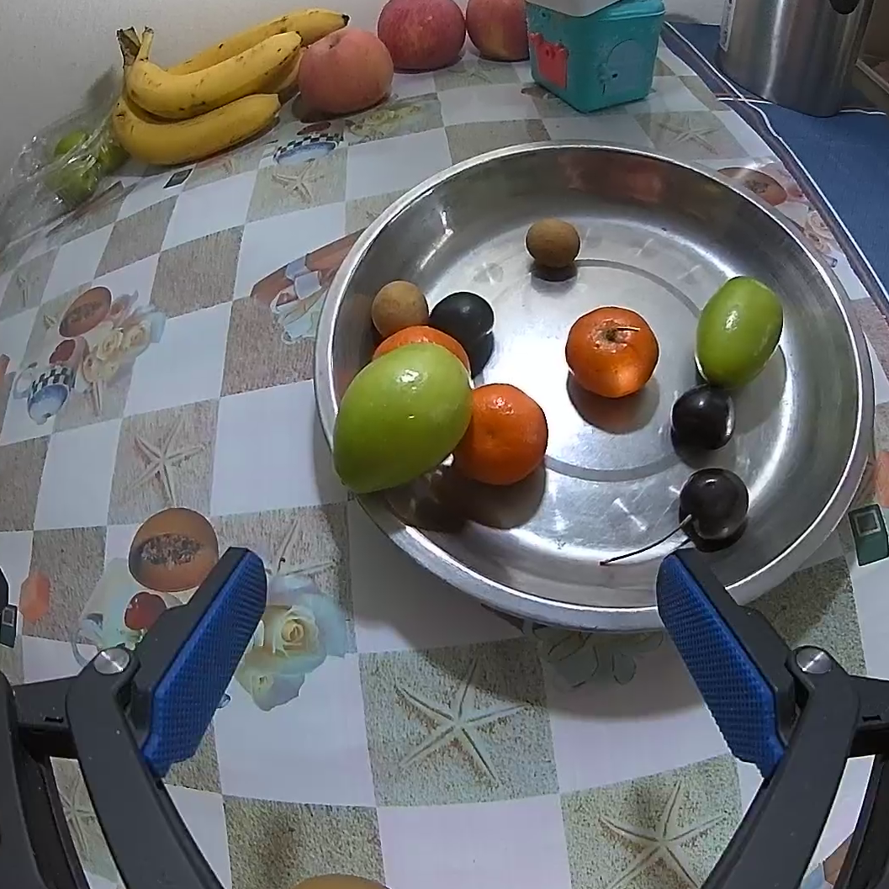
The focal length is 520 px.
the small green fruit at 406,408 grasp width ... 2 inches.
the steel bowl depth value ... 10 inches.
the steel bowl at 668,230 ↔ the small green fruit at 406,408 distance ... 7 inches.
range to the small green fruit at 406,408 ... 6 inches.
